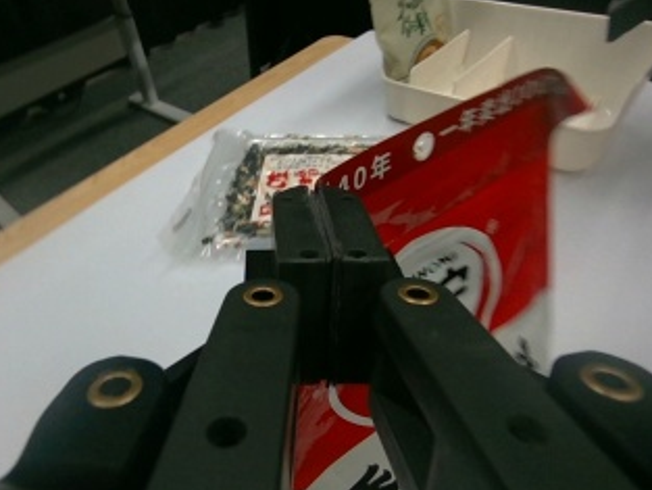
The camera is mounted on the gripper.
<question>For this image, determine the depth of the point at [13, 388]. Answer in a sentence.</question>
<answer>It's roughly 11.5 inches from the lens.</answer>
<question>Distance of the point at [628, 284] from the lens? Answer in a sentence.</question>
<answer>I'd say 13.8 inches.</answer>
<question>Say which is nearer to the lens: the point at [9, 149] or the point at [192, 276]. Answer in a sentence.</question>
<answer>It's the point at [192, 276].</answer>
